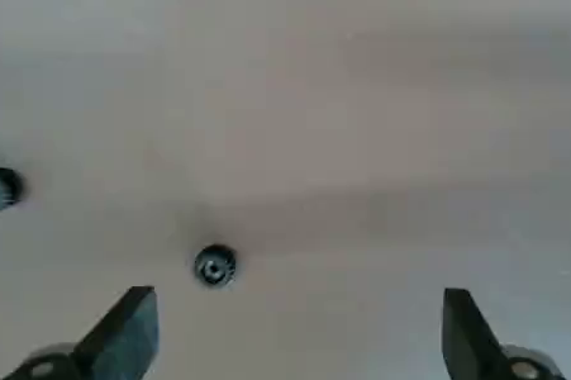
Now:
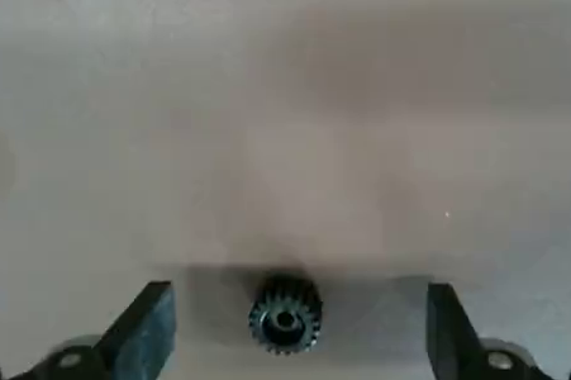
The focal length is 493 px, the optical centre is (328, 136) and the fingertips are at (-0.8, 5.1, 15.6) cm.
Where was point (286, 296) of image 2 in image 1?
[215, 254]
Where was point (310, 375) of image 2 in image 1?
[232, 300]
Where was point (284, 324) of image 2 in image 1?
[212, 272]
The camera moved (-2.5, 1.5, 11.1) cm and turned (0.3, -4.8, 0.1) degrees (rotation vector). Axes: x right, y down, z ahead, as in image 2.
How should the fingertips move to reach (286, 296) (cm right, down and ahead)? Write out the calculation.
Same point in image 1: (215, 254)
Lens distortion: small
Without the rotation = (215, 254) rotated by (-0.3, 4.8, -0.1) degrees = (258, 255)
Shift in y = 255 - 296 = -41 px
Pixels from centre = 255 - 136 = 119 px
Depth = (focal length * move down - pixels from centre * move ahead) / shift = (493 * 1.5 - 119 * 11.1) / (-41) = (739.5 - 1320.9) / (-41) = -581.4 / (-41) = 14.2 cm
Right of the camera = (x - centre x) * depth / focal length = (286 - 328) * 14.2 / 493 = -1.2 cm
Down from the camera = (y - centre y) * depth / focal length = (296 - 136) * 14.2 / 493 = 4.6 cm
Offset = (right, down, depth) - fingertips = (-1.2, 4.6, 14.2) - (-0.8, 5.1, 15.6) = (-0.4, -0.5, -1.4) cm
Would the fingertips close on that exact spot? yes
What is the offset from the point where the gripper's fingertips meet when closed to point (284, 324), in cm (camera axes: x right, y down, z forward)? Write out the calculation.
Same point in image 1: (212, 272)
Lens distortion: small
Without the rotation = (212, 272) rotated by (-0.3, 4.8, -0.1) degrees = (255, 273)
Shift in y = 273 - 324 = -51 px
Pixels from centre = 273 - 136 = 137 px
Depth = (focal length * move down - pixels from centre * move ahead) / shift = (493 * 1.5 - 137 * 11.1) / (-51) = (739.5 - 1520.7) / (-51) = -781.2 / (-51) = 15.3 cm
Right of the camera = (x - centre x) * depth / focal length = (284 - 328) * 15.3 / 493 = -1.4 cm
Down from the camera = (y - centre y) * depth / focal length = (324 - 136) * 15.3 / 493 = 5.8 cm
Offset = (right, down, depth) - fingertips = (-1.4, 5.8, 15.3) - (-0.8, 5.1, 15.6) = (-0.6, 0.7, -0.3) cm
Would the fingertips close on that exact spot? yes
